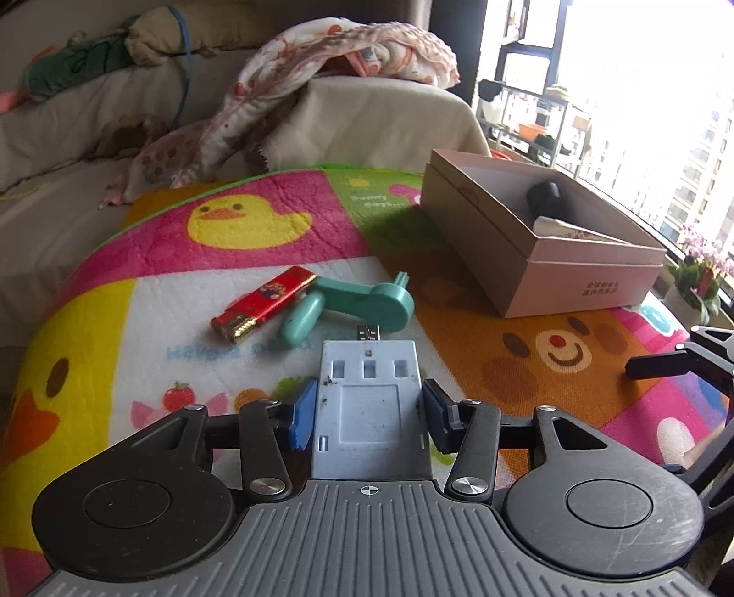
### distance from camera to pixel (269, 236)? A rough figure will do.
Pixel (269, 236) sits 11 inches from the camera.

### Guess how far pixel (352, 405) is from the lens. A rough figure will do.
The z-distance from the camera to pixel (352, 405) is 5 inches.

### I want to know how far pixel (404, 386) is from the camera. A rough figure will do.
The photo places pixel (404, 386) at a depth of 5 inches.

### What depth does the camera see pixel (258, 323) at? A rough figure will do.
In this image, the depth of pixel (258, 323) is roughly 8 inches.

### Give the range difference of pixel (412, 107) relative to pixel (641, 231). A rough figure will do.
The extra depth of pixel (412, 107) over pixel (641, 231) is 7 inches.

### Range to pixel (556, 127)? A rough figure will do.
Looking through the camera, pixel (556, 127) is about 75 inches away.

